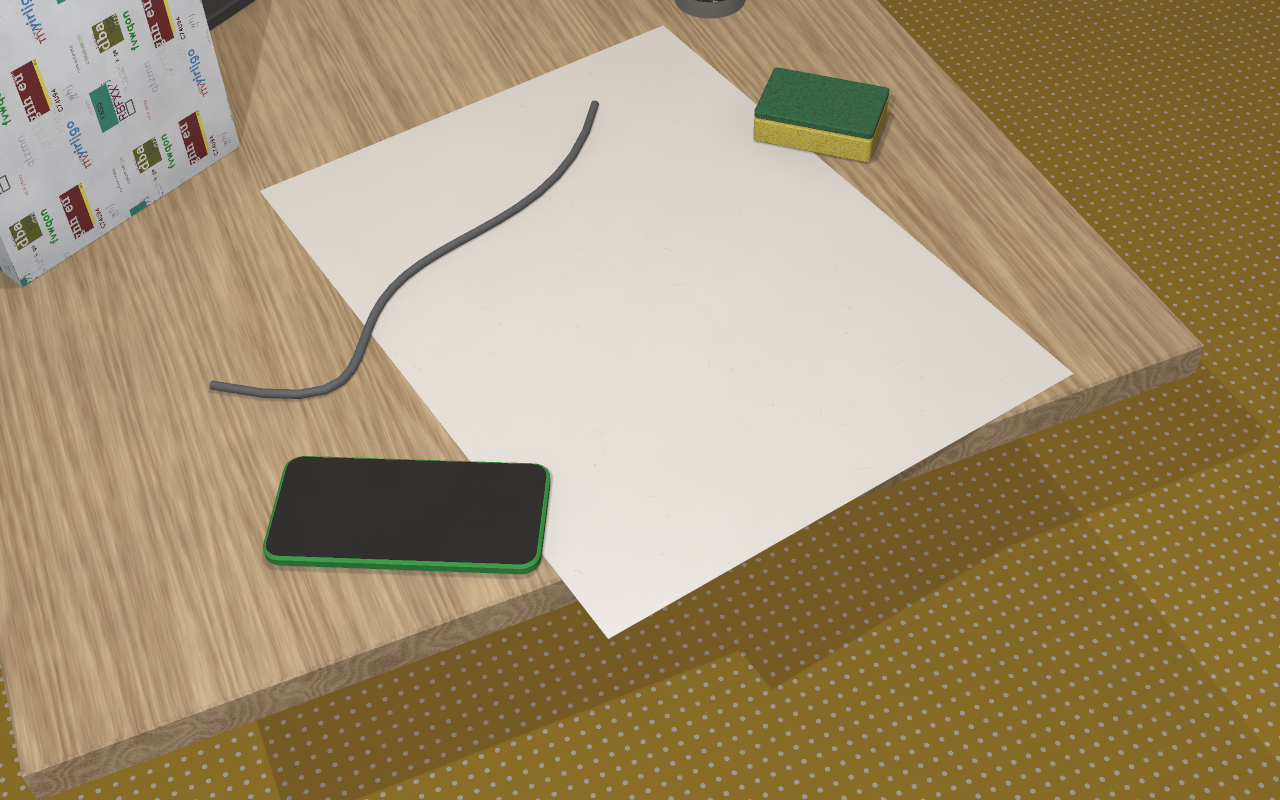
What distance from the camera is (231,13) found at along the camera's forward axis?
1251mm

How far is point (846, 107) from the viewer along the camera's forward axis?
3.659 feet

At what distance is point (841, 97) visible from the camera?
3.684 ft

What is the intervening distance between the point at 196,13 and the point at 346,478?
354 millimetres

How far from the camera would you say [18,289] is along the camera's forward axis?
3.442 ft

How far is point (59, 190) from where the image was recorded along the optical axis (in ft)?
3.40

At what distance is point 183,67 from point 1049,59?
155.1 centimetres

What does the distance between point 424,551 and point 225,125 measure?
40.7 centimetres

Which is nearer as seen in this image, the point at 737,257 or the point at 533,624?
the point at 737,257

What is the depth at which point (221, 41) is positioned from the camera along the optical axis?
1.23 m

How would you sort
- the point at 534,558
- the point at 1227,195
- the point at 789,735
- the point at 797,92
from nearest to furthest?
the point at 534,558
the point at 797,92
the point at 789,735
the point at 1227,195

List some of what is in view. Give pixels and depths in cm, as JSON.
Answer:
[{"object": "sponge", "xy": [821, 114], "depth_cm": 111.0}]

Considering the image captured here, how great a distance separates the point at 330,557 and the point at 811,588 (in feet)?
2.89

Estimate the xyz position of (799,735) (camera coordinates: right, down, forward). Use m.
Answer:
(0.158, 0.333, 1.564)

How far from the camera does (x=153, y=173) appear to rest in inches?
42.97

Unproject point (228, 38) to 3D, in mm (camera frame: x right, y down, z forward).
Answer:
(-323, -284, 1235)

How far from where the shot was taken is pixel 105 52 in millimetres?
1011

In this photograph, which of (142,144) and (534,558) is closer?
(534,558)
